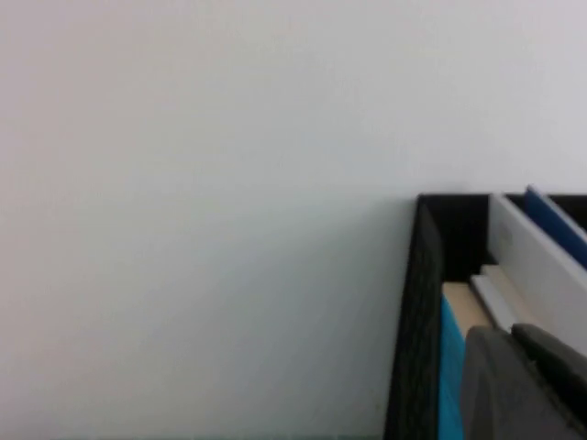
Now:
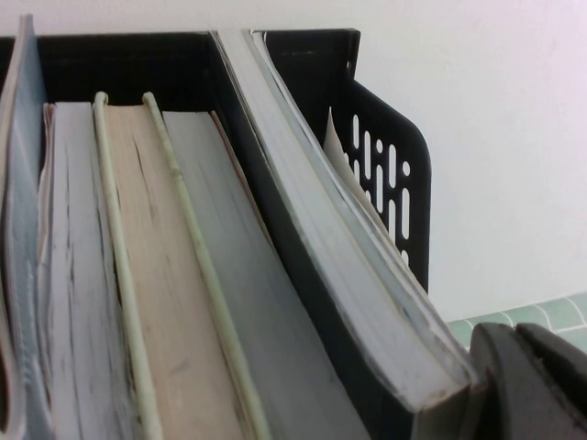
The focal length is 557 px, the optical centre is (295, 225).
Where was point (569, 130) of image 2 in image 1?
out of view
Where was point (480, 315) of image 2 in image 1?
out of view
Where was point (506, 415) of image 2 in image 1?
on the gripper
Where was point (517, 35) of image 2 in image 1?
out of view
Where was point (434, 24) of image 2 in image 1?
out of view
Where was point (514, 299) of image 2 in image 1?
out of view
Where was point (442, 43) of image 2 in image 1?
out of view
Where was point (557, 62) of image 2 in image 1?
out of view
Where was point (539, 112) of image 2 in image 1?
out of view
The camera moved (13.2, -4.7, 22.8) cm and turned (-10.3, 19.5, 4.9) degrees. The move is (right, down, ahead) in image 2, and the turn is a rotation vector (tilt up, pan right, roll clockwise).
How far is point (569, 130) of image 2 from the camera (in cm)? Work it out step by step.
Match in image 1: out of view, so can't triangulate
Depth by eye ≈ 54.9 cm
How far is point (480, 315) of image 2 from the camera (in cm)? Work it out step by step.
Match in image 1: out of view, so can't triangulate
Depth by eye ≈ 67.0 cm
